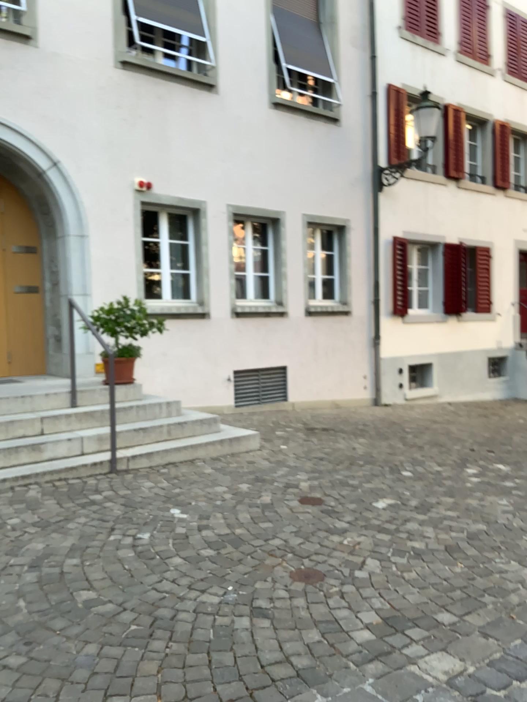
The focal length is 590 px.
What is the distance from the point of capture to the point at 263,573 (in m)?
3.17

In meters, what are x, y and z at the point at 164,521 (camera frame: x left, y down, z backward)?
(0.65, 1.18, -3.89)

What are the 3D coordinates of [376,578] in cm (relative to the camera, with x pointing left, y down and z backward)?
(-61, 126, -316)

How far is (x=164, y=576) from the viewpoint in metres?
3.09

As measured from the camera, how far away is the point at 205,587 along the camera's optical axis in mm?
2988

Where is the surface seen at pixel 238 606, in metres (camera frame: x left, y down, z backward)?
(0.11, 1.25, -2.80)

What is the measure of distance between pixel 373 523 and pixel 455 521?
0.55m

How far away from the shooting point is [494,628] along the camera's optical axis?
8.81 ft

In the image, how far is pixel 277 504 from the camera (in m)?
4.21

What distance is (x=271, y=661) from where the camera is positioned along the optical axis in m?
2.42

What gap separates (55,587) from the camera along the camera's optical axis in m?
2.93

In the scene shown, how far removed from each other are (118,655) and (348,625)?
100 cm

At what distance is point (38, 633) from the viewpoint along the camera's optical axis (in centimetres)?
252

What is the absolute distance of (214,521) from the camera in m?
3.89

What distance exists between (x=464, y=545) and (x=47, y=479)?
3212 mm
